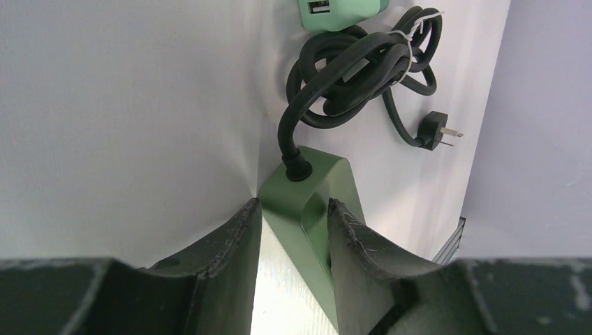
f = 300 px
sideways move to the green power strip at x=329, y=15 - 1.7 cm right
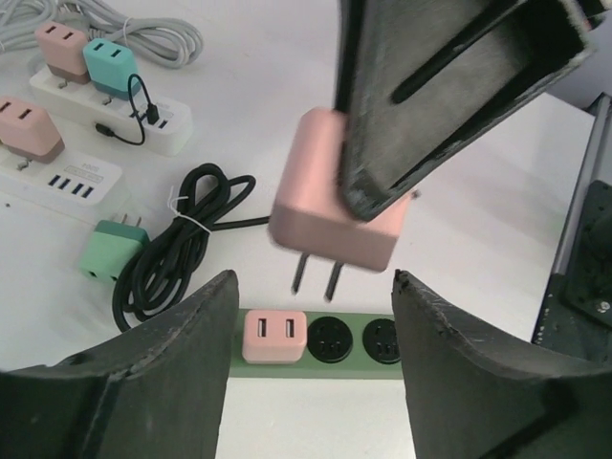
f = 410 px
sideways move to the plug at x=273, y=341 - 2.7 cm left
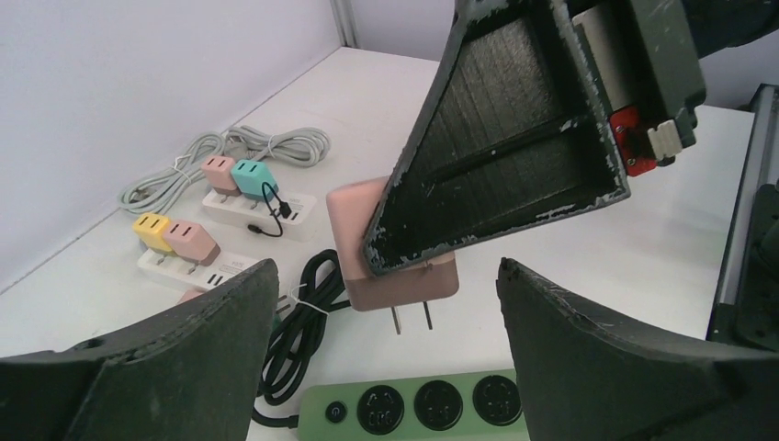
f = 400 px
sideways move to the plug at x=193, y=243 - 20.3 cm left
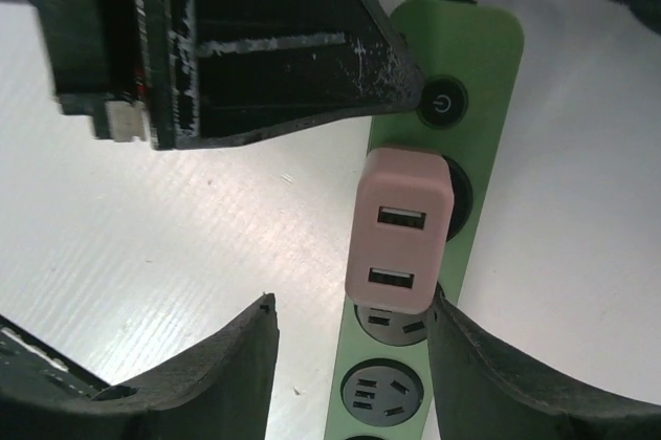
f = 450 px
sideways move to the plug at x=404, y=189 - 1.4 cm right
